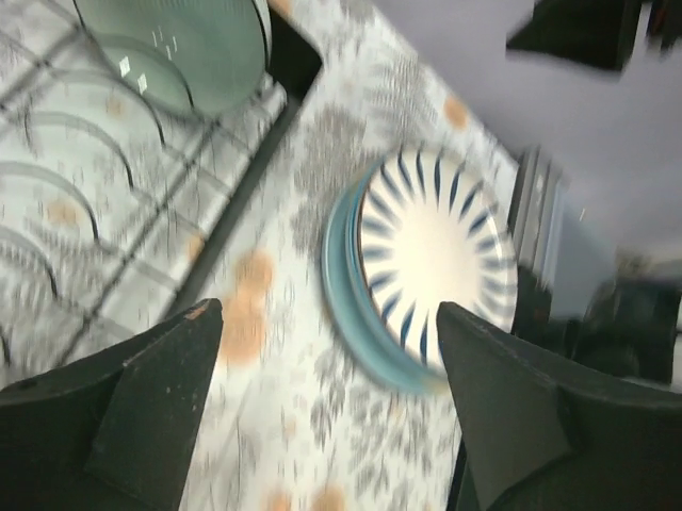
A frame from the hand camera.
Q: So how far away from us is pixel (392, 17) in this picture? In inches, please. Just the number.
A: 19.2
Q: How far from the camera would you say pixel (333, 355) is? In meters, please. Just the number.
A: 0.317
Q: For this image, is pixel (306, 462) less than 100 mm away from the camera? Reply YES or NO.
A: NO
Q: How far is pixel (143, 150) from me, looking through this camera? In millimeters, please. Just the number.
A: 268
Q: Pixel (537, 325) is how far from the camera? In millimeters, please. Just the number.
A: 436
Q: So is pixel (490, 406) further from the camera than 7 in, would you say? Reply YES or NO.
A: NO
